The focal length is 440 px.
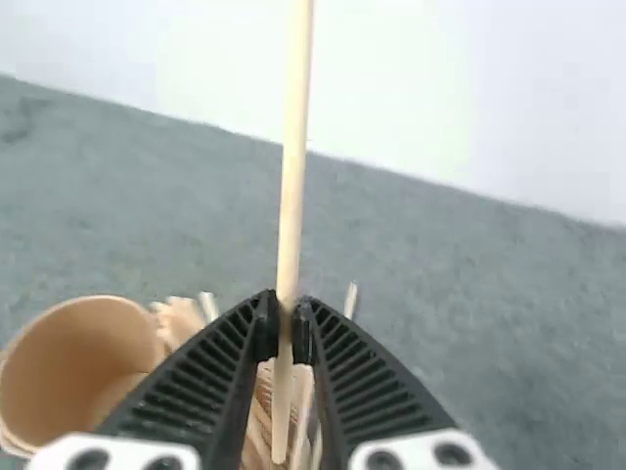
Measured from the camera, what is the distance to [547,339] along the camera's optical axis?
0.426 metres

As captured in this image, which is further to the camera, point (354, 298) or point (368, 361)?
point (354, 298)

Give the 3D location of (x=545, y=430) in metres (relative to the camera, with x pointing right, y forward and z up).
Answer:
(0.189, 0.373, -0.164)

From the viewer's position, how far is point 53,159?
56.6cm

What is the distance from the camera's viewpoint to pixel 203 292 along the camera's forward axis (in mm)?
442

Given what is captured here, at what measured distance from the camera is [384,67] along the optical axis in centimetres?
47.7

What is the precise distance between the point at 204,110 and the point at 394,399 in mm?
571

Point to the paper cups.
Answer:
[79, 363]

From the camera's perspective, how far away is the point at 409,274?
474mm

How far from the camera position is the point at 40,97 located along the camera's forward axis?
0.653 meters

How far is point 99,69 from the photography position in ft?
1.986

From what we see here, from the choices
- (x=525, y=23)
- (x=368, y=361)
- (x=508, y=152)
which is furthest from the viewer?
(x=508, y=152)

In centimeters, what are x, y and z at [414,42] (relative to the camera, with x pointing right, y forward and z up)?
(9.4, 44.9, 19.5)

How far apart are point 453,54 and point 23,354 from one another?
0.439 meters

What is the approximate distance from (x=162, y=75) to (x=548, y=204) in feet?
1.665

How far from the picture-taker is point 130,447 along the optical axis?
0.072m

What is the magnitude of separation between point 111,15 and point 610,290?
2.113 feet

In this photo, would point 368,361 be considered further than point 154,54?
No
